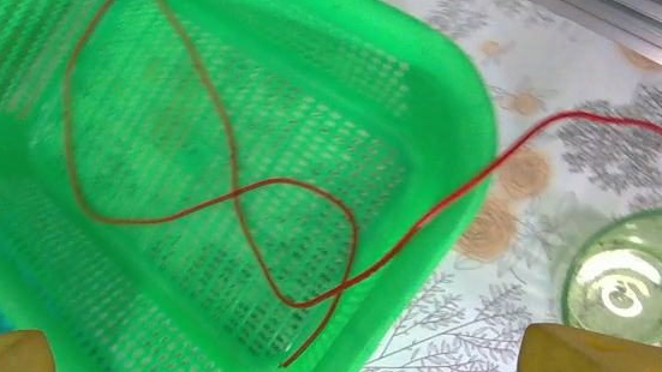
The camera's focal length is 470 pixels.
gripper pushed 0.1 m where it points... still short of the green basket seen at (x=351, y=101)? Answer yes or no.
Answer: Yes.
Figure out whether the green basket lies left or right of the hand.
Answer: Right.
